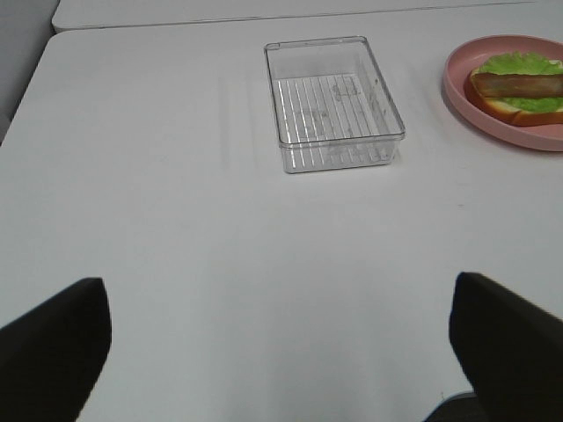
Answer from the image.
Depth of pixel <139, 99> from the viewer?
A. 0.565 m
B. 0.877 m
A
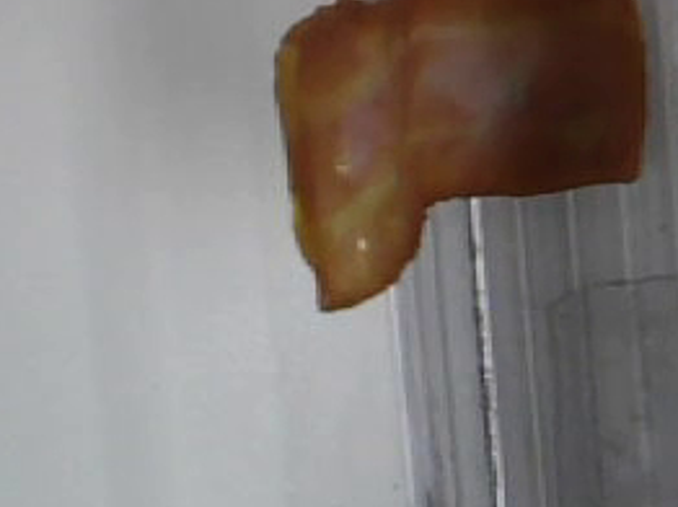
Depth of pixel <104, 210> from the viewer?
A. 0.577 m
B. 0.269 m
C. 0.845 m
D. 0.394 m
B
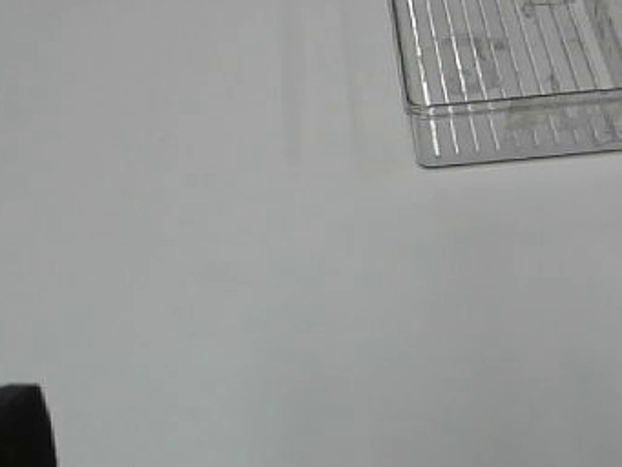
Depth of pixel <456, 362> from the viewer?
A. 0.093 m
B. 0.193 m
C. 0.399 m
C
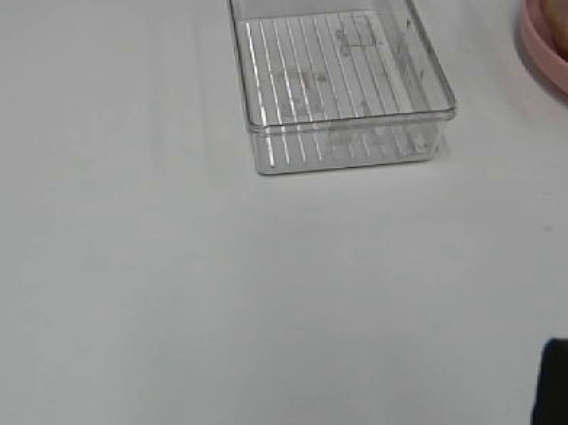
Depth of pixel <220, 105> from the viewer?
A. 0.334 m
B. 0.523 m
B
